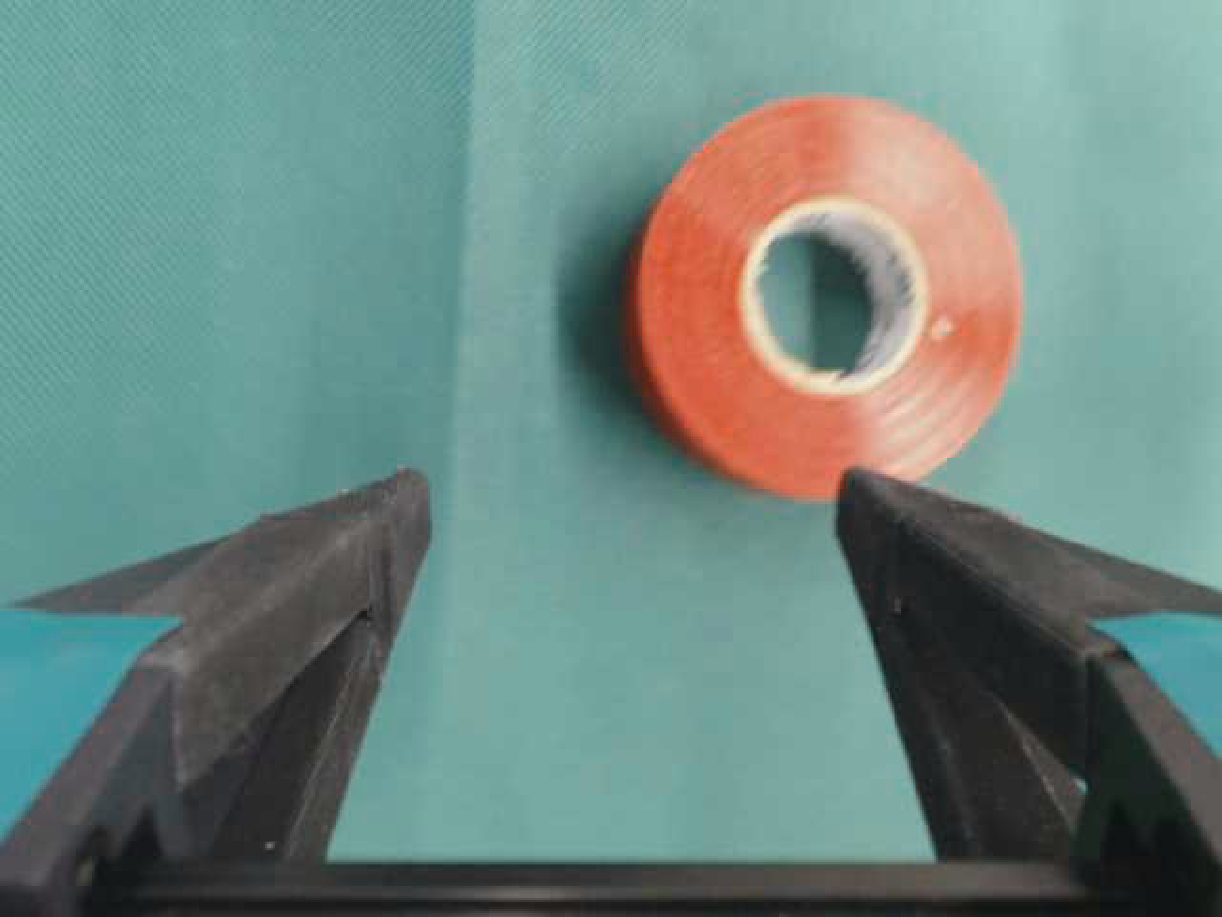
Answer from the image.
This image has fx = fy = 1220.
How wide should I open the fingers to get around the red roll?
(1) 7.6 cm
(2) 4.3 cm
(3) 2.4 cm
(4) 13.4 cm
Answer: 1
